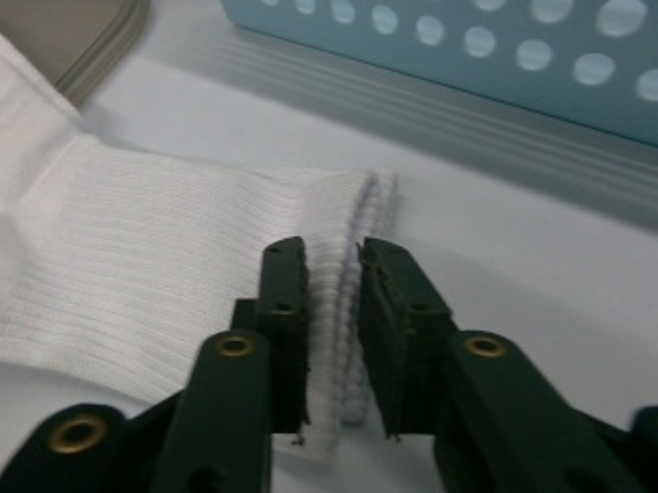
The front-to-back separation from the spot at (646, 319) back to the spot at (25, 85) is 62 mm.
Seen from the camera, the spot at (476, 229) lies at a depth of 129 mm.
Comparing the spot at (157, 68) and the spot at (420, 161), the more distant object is the spot at (157, 68).
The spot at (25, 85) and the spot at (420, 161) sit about 163 mm from each other.
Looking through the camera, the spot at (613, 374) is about 108 mm away.
